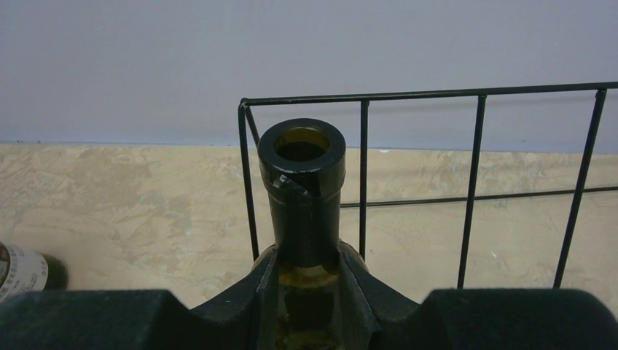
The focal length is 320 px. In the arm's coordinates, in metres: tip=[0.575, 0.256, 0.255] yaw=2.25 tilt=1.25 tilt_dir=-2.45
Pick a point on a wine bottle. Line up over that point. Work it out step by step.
Wine bottle: pixel (303, 182)
Where the gripper would land: (309, 256)
Error right in the picture ≈ 0.000 m
Error up in the picture ≈ 0.006 m
Picture right, in the arm's axes = (cos(yaw), sin(yaw)) = (cos(2.25), sin(2.25)) = (-0.628, 0.778)
Picture up, in the arm's axes = (-sin(yaw), cos(yaw)) = (-0.778, -0.628)
Move = error right × picture right + error up × picture up = 0.000 × (-0.628, 0.778) + 0.006 × (-0.778, -0.628) = (-0.005, -0.004) m
Goal = tip + move = (0.575, 0.256) + (-0.005, -0.004) = (0.570, 0.252) m
Length of the move = √((-0.005)² + (-0.004)²) = 0.006 m
Lined up already (within 0.02 m)? 0.006 < 0.02, so yes
